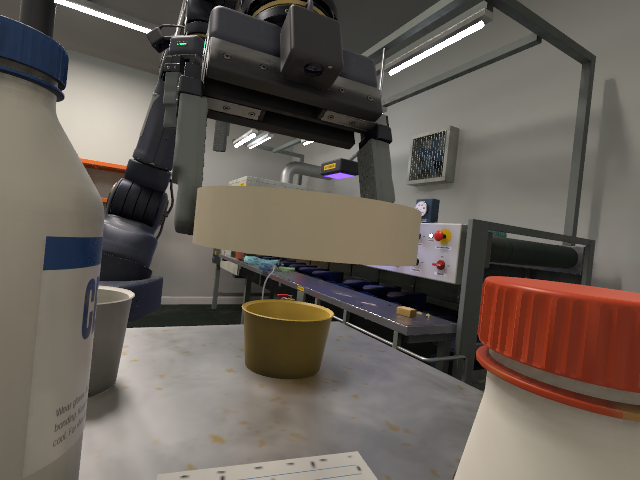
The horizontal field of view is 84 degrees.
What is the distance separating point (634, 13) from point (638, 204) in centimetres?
95.1

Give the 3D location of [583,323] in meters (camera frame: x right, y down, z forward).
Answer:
(0.049, 0.016, 0.066)

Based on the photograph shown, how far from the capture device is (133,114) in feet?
13.738

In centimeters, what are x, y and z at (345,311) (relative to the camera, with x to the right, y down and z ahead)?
(10.1, 28.4, 140.5)

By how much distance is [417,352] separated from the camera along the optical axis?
1357mm

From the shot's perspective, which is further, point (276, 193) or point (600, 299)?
point (276, 193)

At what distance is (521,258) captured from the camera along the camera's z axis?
1408mm

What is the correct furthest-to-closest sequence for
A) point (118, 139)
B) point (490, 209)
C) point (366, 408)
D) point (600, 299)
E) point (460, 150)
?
point (118, 139) > point (460, 150) > point (490, 209) > point (366, 408) > point (600, 299)

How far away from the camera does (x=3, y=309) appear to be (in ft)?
0.428

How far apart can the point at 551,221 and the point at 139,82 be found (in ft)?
14.632

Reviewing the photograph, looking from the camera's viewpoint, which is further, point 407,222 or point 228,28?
point 228,28

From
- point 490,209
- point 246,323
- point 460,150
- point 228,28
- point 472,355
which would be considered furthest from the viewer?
point 460,150

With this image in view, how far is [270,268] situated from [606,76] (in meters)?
2.115

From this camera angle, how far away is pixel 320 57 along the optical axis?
193 millimetres

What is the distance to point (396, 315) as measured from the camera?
1.257m

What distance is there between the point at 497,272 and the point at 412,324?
1.103m

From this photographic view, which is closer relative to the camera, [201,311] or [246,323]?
[246,323]

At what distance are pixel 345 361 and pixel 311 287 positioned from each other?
1.302 metres

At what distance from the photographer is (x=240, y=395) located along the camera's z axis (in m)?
0.314

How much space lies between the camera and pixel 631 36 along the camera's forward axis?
1739 mm

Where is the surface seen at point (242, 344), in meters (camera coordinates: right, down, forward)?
(-0.099, 0.134, 0.453)

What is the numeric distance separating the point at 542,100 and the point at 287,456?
248.5cm

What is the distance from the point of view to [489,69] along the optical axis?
2.424 meters
